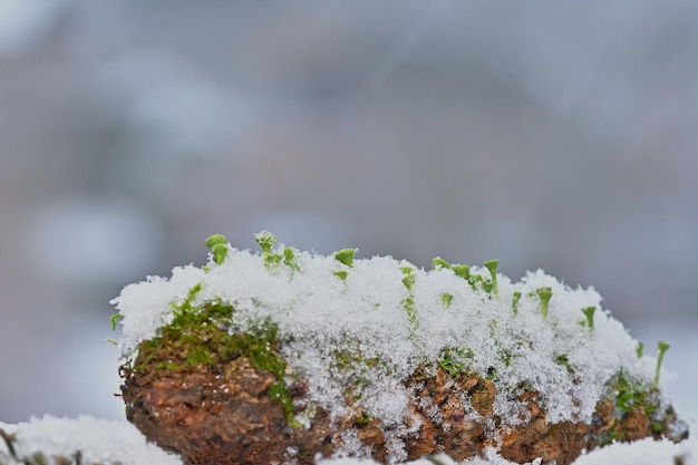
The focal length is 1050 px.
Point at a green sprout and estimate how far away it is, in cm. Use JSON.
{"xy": [411, 294], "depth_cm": 24.7}
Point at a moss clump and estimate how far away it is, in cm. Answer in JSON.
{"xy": [214, 345], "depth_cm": 22.5}
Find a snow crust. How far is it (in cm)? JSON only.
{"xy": [406, 329], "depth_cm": 24.2}
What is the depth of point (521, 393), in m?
0.249
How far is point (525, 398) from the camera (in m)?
0.249
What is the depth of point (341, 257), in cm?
24.8
